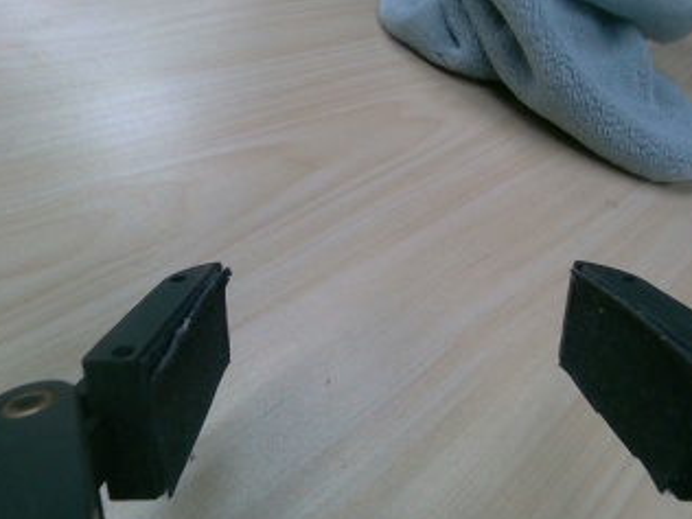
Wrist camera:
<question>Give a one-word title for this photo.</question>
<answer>Gripper</answer>
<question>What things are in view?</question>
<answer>A blue-grey cloth, a light wood-grain surface and two black gripper jaws are in view.</answer>
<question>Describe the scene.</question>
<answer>Two black gripper jaws are held open over a light wood-grain surface. A crumpled blue-grey cloth lies at the upper right, and the space between the jaws is empty.</answer>
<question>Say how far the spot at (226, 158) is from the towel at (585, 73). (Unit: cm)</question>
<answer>18.9 cm.</answer>
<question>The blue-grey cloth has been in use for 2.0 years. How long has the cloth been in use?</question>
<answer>2.0 years</answer>
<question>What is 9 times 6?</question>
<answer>9 times 6 is 54.</answer>
